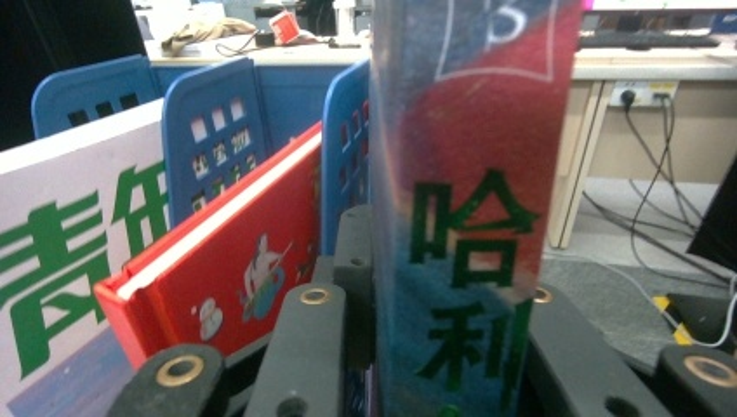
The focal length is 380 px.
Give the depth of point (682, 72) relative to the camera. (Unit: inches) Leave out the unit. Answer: 43.4
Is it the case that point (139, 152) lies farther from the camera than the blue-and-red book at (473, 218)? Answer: yes
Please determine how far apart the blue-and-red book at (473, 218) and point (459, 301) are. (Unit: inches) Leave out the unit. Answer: 0.5
